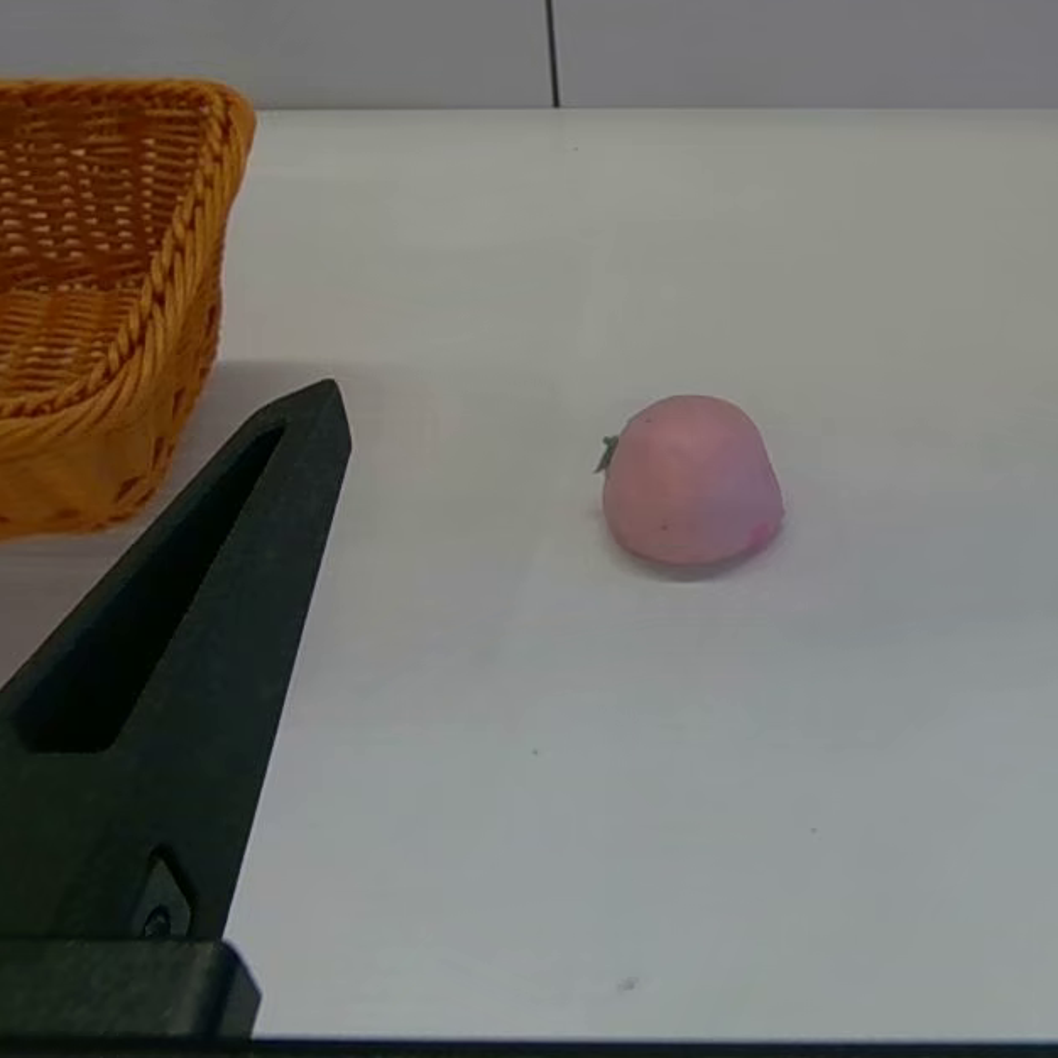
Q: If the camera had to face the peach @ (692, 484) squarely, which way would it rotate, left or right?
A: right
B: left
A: A
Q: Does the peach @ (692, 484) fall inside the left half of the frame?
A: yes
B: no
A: B
